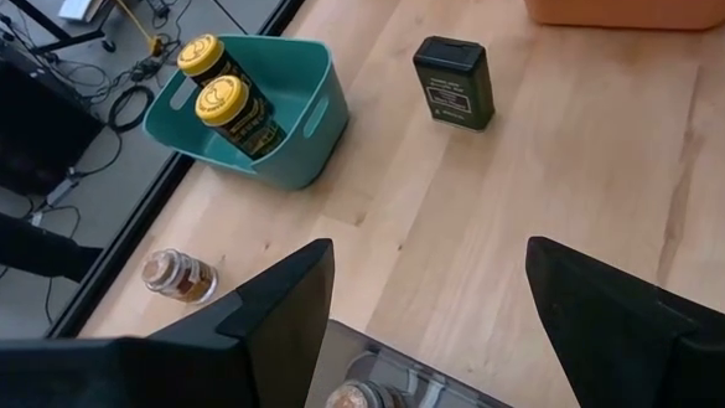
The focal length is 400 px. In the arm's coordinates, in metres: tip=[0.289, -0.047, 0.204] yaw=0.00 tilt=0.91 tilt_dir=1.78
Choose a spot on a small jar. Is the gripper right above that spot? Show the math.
Small jar: pixel (179, 277)
Where the gripper would land: (479, 361)
Offset right in the image ~ -0.256 m
Offset up in the image ~ 0.076 m
Image right, in the arm's axes = (cos(yaw), sin(yaw)) = (cos(0.00), sin(0.00)) = (1.000, 0.000)
Image up, in the arm's axes = (-sin(yaw), cos(yaw)) = (0.000, 1.000)
Move = offset right * image right + offset up * image up = -0.256 * (1.000, 0.000) + 0.076 * (0.000, 1.000) = (-0.256, 0.076) m
Goal = tip + move = (0.289, -0.047) + (-0.256, 0.076) = (0.033, 0.029) m
Length of the move = sqrt((-0.256)**2 + 0.076**2) = 0.267 m
Lined up (within 0.02 m)? 0.267 >= 0.02, so no
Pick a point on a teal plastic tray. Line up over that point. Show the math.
Teal plastic tray: pixel (289, 67)
Where the gripper would land: (479, 361)
Offset right in the image ~ -0.172 m
Offset up in the image ~ 0.307 m
Image right, in the arm's axes = (cos(yaw), sin(yaw)) = (cos(0.00), sin(0.00)) = (1.000, 0.000)
Image up, in the arm's axes = (-sin(yaw), cos(yaw)) = (0.000, 1.000)
Move = offset right * image right + offset up * image up = -0.172 * (1.000, 0.000) + 0.307 * (0.000, 1.000) = (-0.172, 0.307) m
Goal = tip + move = (0.289, -0.047) + (-0.172, 0.307) = (0.117, 0.260) m
Length of the move = sqrt((-0.172)**2 + 0.307**2) = 0.352 m
Lined up to begin with (within 0.02 m)? 0.352 >= 0.02, so no
